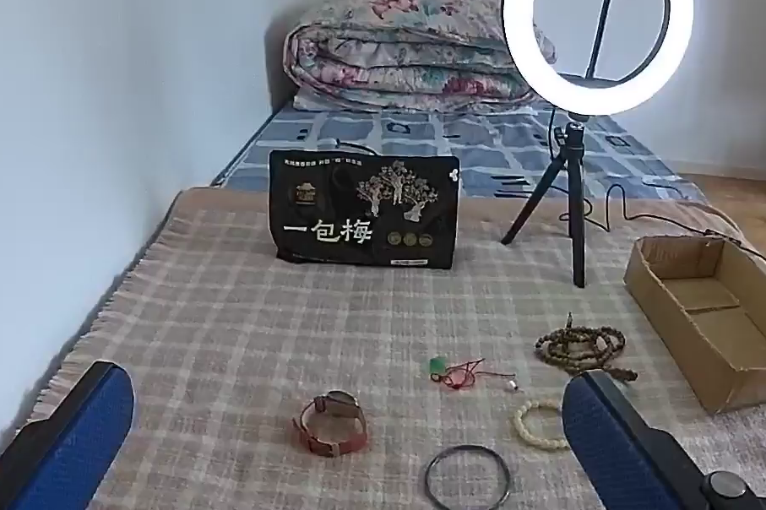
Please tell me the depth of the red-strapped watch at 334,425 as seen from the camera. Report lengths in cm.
42.5 cm
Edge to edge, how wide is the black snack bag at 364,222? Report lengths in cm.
14.5 cm
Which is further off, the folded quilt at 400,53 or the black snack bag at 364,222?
the folded quilt
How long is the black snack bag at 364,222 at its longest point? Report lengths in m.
0.237 m
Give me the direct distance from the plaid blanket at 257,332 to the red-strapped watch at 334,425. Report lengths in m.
0.158 m
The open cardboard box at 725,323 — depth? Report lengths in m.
0.501 m
